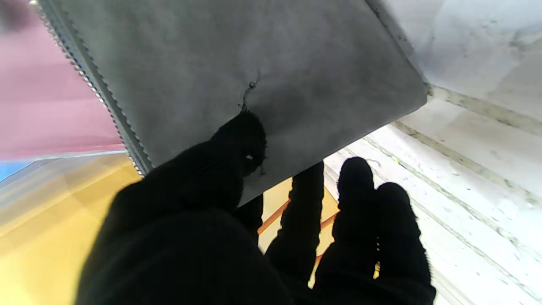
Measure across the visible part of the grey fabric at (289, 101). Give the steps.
Physical size ≈ 17.8 cm
Edges: (116, 101), (425, 101)
Apparent size = 425 - 116 = 309 px
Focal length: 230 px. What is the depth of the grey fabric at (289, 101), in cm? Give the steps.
Depth = focal length × physical size / apparent size = 230 × 17.8 / 309 = 13.2 cm
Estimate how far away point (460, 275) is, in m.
0.243
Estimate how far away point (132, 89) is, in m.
0.114
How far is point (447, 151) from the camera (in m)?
0.168
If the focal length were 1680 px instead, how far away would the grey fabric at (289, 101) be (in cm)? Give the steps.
Depth = focal length × physical size / apparent size = 1680 × 17.8 / 309 = 96.8 cm
